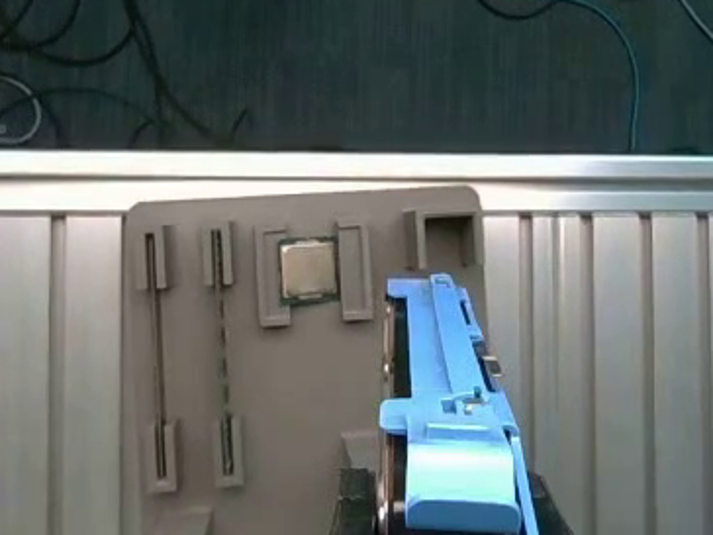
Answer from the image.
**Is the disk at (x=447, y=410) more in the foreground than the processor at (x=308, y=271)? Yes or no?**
Yes

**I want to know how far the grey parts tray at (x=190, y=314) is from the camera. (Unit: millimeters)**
Approx. 452 mm

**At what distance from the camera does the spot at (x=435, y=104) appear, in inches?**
Approx. 52.4 in

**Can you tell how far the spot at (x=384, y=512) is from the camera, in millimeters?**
Approx. 126 mm

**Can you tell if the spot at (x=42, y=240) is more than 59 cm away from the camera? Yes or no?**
No

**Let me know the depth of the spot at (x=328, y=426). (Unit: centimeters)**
Approx. 46.3 cm

